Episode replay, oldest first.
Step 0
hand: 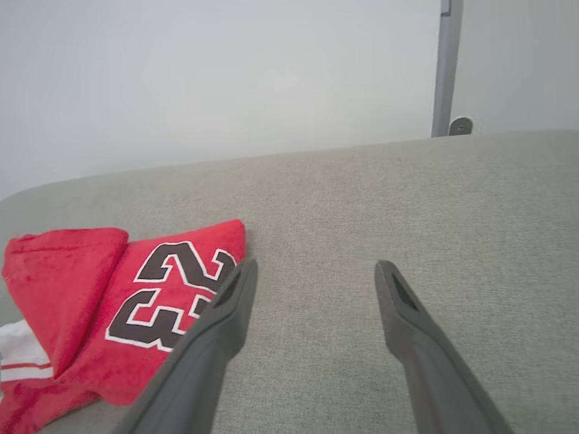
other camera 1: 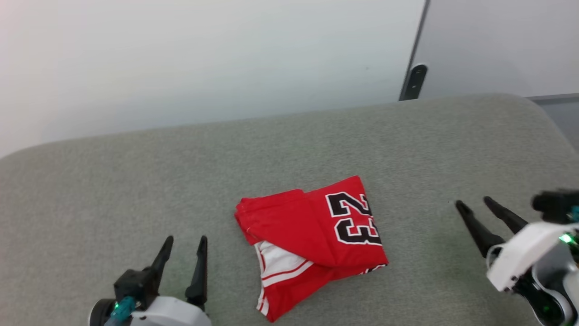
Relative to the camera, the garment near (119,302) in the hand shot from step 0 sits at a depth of 24 centimetres.
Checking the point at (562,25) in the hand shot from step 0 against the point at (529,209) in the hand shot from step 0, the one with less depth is the point at (529,209) in the hand shot from step 0.
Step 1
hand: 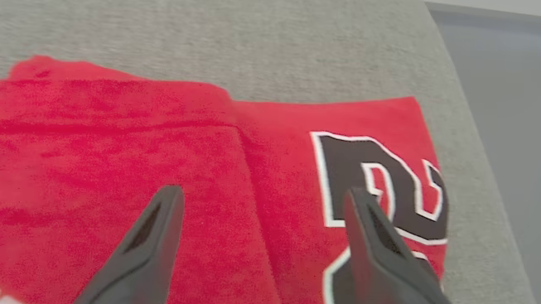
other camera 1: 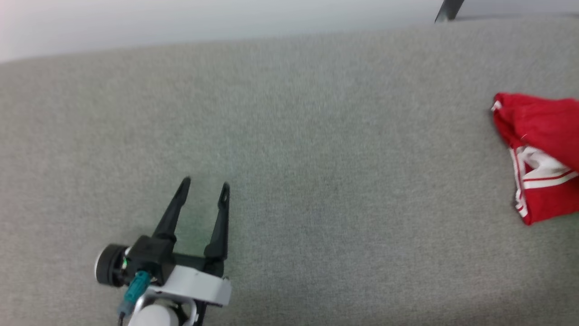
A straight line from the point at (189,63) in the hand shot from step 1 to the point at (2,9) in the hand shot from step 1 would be 11 centimetres long.
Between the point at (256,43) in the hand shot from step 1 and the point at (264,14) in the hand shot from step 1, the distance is 3 centimetres.
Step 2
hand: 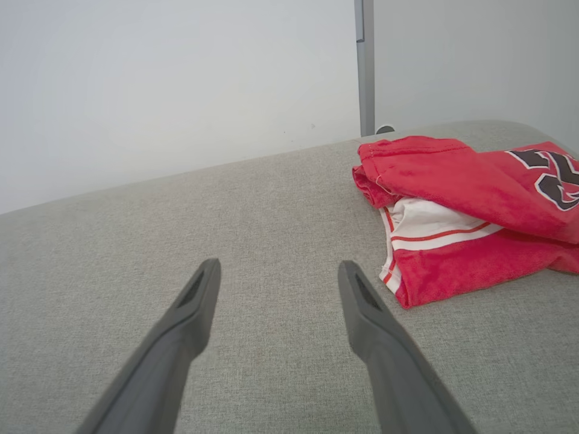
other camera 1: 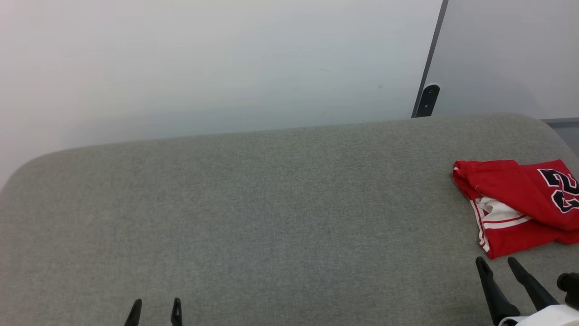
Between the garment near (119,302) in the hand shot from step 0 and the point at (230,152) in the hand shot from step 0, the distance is 50 centimetres.
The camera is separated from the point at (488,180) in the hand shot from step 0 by 30 centimetres.
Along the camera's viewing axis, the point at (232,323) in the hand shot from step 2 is 25 centimetres out.
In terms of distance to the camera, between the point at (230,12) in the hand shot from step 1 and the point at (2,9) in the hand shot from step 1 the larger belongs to the point at (230,12) in the hand shot from step 1.
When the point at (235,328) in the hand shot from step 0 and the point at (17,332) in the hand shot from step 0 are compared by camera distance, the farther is the point at (17,332) in the hand shot from step 0.
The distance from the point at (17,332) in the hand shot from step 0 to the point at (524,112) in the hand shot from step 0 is 85 centimetres.
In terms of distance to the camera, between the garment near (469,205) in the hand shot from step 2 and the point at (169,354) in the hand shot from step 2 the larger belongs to the garment near (469,205) in the hand shot from step 2.
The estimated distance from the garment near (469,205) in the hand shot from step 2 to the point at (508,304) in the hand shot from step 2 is 8 centimetres.
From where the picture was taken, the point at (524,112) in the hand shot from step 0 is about 58 centimetres away.
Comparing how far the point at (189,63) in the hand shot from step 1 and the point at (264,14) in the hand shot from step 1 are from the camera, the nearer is the point at (189,63) in the hand shot from step 1.
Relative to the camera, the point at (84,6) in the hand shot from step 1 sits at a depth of 24 centimetres.
